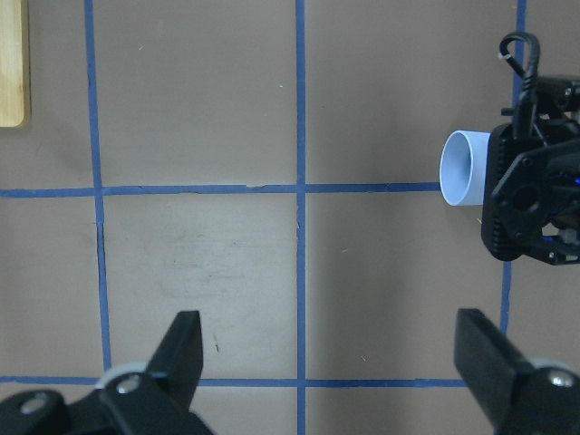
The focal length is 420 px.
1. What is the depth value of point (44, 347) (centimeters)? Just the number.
52.5
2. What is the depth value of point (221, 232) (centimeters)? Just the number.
49.9
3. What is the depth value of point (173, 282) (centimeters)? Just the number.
50.8
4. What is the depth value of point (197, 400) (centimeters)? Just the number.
52.4
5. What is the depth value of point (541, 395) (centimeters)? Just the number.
9.3
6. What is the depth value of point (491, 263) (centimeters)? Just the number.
48.9
